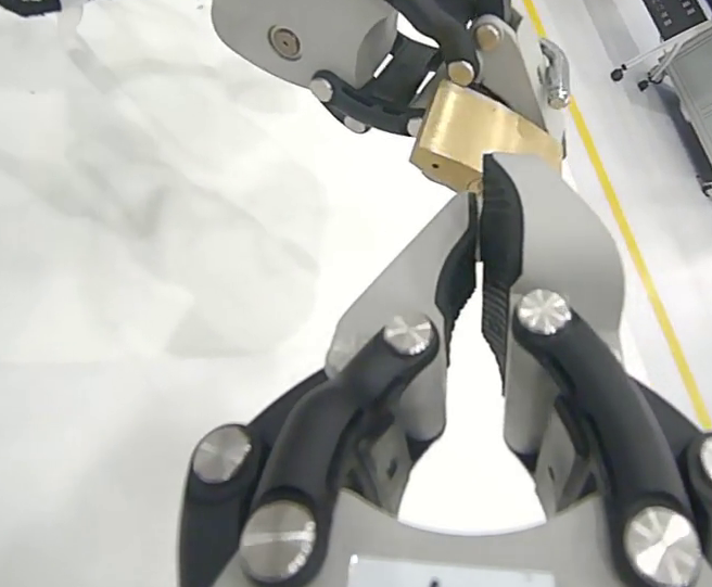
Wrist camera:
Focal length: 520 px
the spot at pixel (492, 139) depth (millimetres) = 145
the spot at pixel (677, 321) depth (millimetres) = 1902
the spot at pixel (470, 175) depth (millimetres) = 145
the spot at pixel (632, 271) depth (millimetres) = 1831
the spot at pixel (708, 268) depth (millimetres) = 2213
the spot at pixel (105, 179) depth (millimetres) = 254
